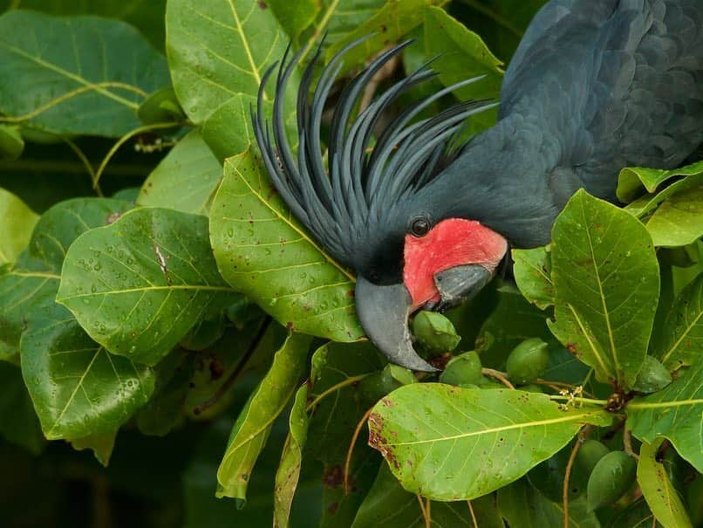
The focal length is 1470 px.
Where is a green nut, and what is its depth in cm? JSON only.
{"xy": [610, 479], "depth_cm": 102.0}
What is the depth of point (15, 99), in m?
1.397
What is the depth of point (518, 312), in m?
1.236
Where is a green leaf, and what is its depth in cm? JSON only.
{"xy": [470, 440], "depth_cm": 99.7}
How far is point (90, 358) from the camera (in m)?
1.158
